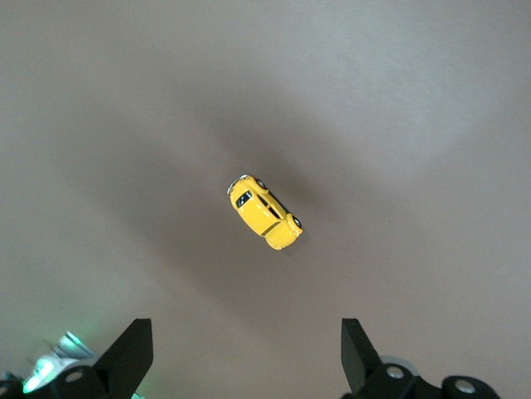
To be level with the yellow car, the gripper must still advance 0.23 meters.
The arm's lateral step to align the jaws with the yellow car is 0.01 meters to the right.
